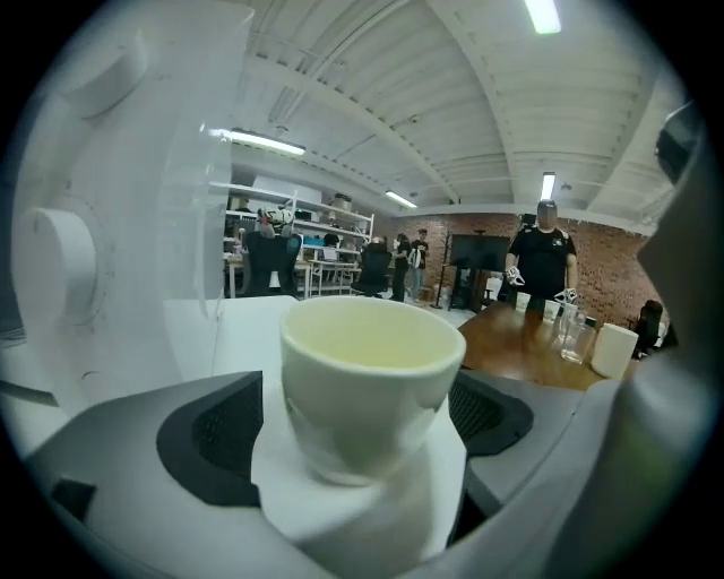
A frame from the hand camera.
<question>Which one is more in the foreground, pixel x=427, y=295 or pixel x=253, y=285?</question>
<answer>That's pixel x=253, y=285.</answer>
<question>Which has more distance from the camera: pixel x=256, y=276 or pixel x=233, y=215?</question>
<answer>Pixel x=233, y=215, by depth.</answer>
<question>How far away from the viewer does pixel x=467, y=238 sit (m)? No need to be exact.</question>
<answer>Maybe 3.2 m.</answer>
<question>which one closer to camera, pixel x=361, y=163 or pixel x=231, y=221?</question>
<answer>Pretty sure it's pixel x=231, y=221.</answer>
